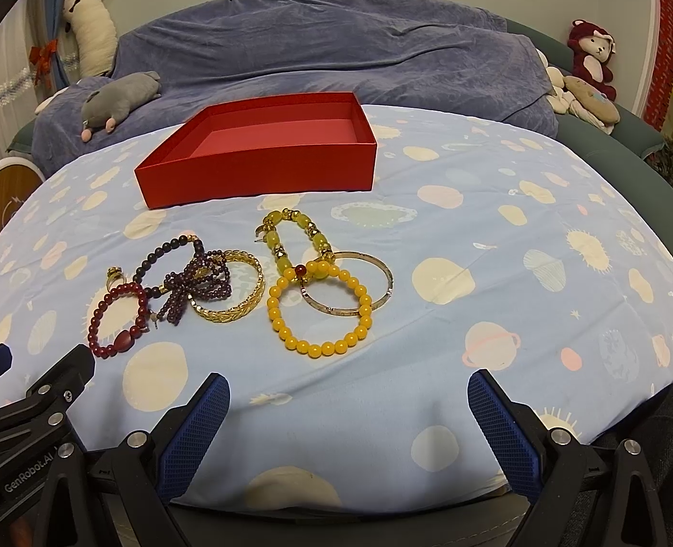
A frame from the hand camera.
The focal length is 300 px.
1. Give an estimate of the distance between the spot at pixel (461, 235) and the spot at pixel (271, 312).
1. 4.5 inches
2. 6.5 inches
2
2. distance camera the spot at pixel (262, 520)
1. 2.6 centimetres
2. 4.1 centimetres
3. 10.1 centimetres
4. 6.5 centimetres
3
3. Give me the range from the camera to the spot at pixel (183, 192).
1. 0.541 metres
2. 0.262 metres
2
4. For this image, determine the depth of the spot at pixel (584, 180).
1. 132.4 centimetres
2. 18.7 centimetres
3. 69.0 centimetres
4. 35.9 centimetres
4
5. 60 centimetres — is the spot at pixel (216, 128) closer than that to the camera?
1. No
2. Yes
2
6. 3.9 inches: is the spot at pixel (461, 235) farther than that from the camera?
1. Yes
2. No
1
